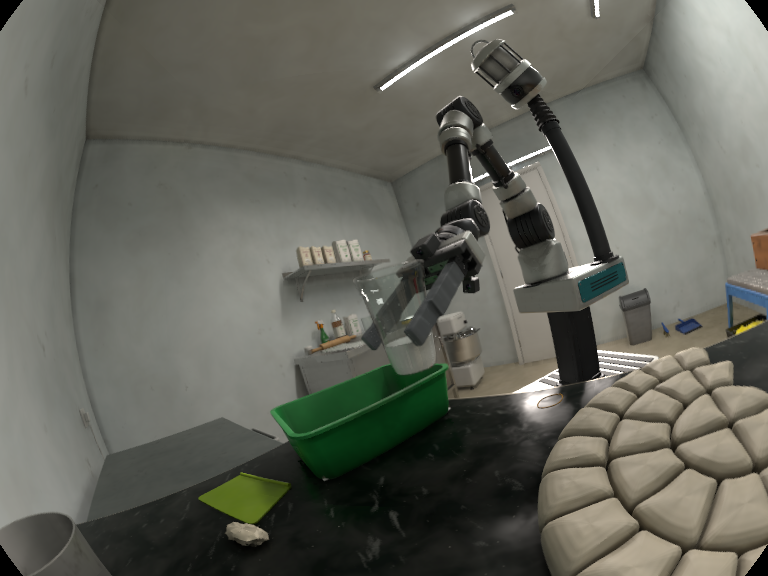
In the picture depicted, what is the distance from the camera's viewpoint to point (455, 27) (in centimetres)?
123.9

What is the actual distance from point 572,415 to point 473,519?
17.3cm

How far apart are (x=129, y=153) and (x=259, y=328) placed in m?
1.63

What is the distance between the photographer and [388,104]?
2.02 m

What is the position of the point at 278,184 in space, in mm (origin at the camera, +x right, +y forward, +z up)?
(-928, 2214, 910)

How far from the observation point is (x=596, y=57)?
4.652 ft

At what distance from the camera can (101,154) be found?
1016mm

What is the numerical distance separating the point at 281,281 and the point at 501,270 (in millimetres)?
2226

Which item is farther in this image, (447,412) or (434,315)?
(447,412)

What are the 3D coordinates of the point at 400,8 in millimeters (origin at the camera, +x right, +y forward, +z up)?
(97, 1045, 1645)

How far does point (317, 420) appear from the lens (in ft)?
1.40

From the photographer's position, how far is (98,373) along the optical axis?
88.0 cm

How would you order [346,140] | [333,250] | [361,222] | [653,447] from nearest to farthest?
[653,447] < [333,250] < [346,140] < [361,222]

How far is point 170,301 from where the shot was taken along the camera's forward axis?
1.34m

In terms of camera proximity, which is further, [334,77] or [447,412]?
[334,77]

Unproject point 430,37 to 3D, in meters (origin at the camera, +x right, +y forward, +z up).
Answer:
(0.314, 1.322, 1.690)

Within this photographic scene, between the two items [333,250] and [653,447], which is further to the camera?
[333,250]

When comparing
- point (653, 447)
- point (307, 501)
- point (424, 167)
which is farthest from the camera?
point (424, 167)

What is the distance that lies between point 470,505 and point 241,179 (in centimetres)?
238.4

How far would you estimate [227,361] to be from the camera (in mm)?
1540

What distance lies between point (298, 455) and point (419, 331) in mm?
281

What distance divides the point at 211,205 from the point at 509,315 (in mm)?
3003

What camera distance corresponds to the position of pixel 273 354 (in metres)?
1.81
